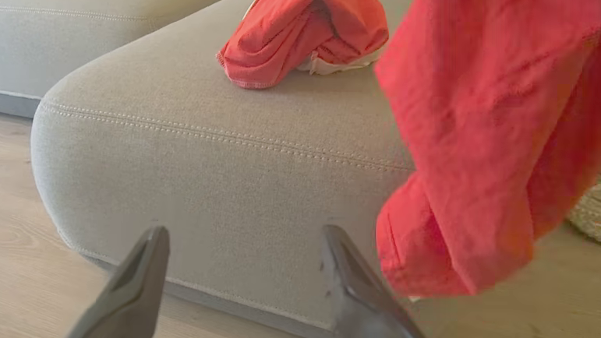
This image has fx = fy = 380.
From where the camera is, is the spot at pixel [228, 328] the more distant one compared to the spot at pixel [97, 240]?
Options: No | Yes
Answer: Yes
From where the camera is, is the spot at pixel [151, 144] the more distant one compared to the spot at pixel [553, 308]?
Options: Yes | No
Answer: No
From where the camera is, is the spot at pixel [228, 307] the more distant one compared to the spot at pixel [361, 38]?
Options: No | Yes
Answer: Yes
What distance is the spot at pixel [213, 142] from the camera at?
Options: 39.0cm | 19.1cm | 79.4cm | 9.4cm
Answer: 39.0cm
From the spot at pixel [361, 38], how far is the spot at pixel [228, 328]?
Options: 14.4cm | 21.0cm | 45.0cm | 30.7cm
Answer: 45.0cm
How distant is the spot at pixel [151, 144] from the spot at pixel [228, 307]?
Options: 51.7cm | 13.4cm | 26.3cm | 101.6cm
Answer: 26.3cm
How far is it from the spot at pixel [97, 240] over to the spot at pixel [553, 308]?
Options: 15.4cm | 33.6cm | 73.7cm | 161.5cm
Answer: 73.7cm
